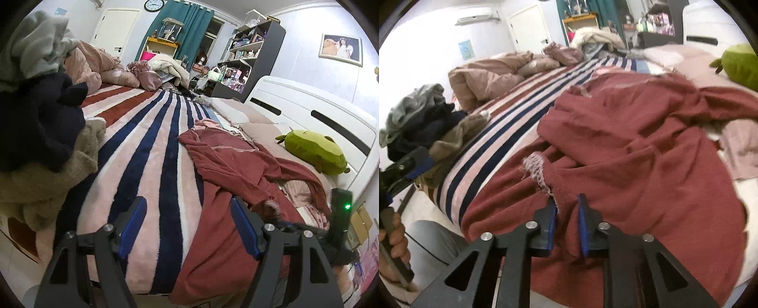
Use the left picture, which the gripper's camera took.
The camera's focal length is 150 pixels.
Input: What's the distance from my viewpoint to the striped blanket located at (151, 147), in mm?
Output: Somewhere near 346 mm.
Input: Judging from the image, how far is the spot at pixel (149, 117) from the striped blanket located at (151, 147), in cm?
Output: I'd say 23.1 cm.
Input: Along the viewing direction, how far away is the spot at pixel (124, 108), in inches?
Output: The depth is 20.2 in.
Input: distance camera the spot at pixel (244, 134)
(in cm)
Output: Its depth is about 83.4 cm.
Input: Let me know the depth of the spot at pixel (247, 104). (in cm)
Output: Somewhere near 148.6 cm.
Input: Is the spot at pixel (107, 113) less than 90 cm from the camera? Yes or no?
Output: Yes.
